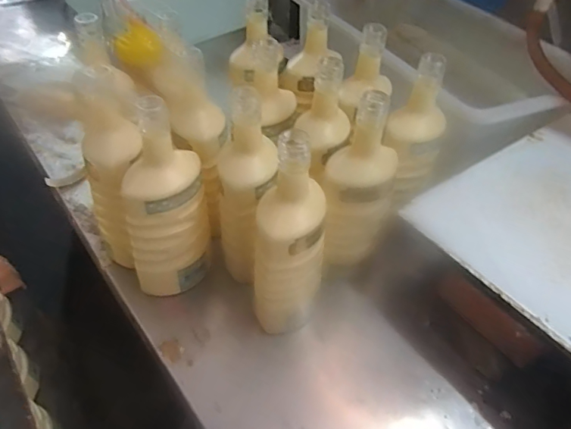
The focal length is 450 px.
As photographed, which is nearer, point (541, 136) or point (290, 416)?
point (290, 416)

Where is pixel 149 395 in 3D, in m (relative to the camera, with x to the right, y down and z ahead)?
(-0.283, 0.376, 0.942)

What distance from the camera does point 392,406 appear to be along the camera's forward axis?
48.8 centimetres

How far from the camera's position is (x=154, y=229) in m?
0.507

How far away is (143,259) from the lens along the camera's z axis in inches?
21.30

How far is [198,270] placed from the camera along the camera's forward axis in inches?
23.23

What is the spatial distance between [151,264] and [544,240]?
0.459m

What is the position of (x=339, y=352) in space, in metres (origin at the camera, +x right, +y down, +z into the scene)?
(0.065, 0.166, 0.542)

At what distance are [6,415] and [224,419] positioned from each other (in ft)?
0.735

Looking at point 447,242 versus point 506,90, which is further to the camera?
point 506,90

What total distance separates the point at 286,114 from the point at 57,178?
0.396 m

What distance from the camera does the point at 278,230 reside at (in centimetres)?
43.9

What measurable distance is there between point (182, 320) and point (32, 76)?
72.7 cm

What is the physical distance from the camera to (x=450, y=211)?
0.540 metres

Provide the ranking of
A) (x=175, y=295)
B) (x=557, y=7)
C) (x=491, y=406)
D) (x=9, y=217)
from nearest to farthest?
1. (x=491, y=406)
2. (x=175, y=295)
3. (x=557, y=7)
4. (x=9, y=217)

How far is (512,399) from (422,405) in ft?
0.324

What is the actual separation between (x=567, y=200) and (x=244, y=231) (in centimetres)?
40.4

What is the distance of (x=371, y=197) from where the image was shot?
20.61 inches

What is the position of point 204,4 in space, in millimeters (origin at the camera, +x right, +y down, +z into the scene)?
(-181, -465, 1006)

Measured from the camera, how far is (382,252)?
648 millimetres

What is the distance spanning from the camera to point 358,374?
1.691ft

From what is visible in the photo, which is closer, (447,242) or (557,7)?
(447,242)

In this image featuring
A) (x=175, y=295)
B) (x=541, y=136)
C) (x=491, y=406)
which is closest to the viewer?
(x=491, y=406)
